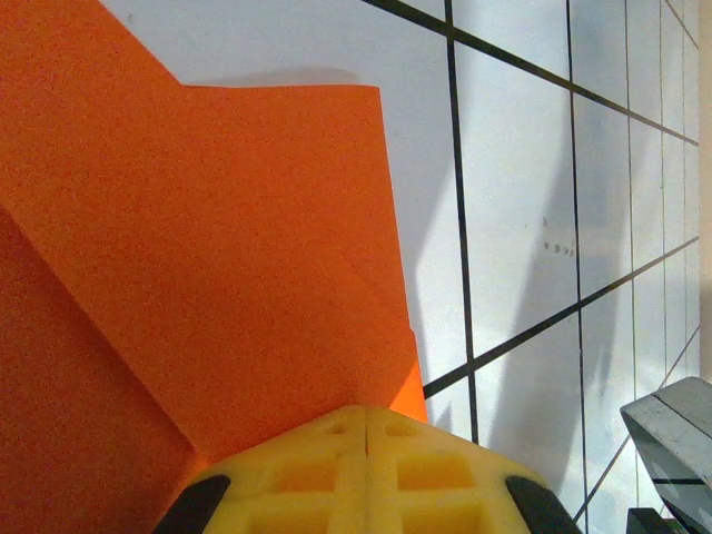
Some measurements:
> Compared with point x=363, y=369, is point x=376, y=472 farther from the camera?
no
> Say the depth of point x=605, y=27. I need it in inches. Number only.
9.2
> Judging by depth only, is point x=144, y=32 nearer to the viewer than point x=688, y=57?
yes
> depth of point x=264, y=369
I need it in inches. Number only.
3.2
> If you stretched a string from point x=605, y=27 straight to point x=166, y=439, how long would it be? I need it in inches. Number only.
11.0
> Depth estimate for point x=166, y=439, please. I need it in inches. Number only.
2.7
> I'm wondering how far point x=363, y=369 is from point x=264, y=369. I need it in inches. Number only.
1.0
